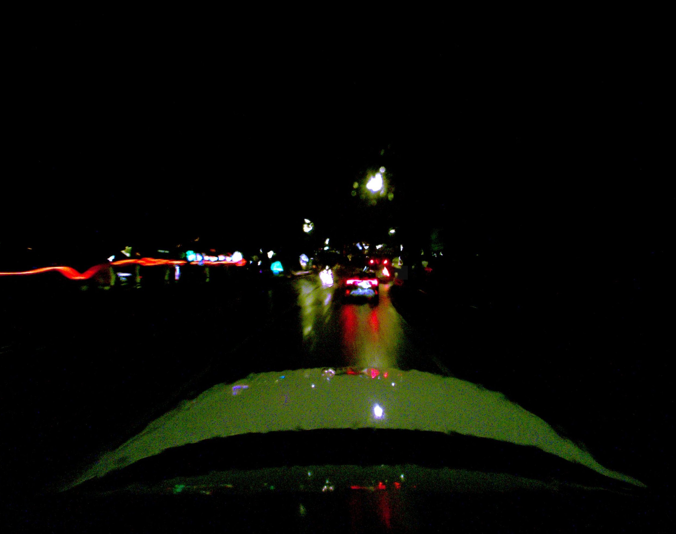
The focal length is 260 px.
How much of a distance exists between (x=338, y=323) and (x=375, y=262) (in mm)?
29871

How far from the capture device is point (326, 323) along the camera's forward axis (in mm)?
7696

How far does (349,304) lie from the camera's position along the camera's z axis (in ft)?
41.1

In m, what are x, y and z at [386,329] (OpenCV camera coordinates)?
(1.29, 1.63, 6.89)

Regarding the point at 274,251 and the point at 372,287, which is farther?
the point at 274,251

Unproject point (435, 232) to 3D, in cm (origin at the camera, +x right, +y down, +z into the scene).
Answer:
(352, -122, 945)

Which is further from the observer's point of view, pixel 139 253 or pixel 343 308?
pixel 139 253

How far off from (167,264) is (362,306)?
132 feet

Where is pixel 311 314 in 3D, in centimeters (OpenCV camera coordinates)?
(-94, 166, 933)

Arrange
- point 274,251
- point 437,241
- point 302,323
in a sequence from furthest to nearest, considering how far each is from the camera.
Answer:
point 274,251 → point 437,241 → point 302,323

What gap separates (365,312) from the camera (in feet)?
40.7

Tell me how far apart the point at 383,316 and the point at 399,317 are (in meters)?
0.53

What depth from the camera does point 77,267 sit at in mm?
33024

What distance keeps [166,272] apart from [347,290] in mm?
46491

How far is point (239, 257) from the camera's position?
47.7 m

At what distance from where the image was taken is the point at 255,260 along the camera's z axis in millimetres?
26076

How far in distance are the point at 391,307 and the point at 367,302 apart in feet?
6.17

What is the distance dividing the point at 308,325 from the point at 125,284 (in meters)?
14.2

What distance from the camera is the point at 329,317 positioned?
27.4ft

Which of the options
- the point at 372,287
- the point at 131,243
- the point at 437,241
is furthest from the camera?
the point at 131,243

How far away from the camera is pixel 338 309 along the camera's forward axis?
10328 millimetres

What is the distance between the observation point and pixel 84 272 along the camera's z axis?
33112 mm

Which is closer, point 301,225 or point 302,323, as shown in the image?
point 302,323
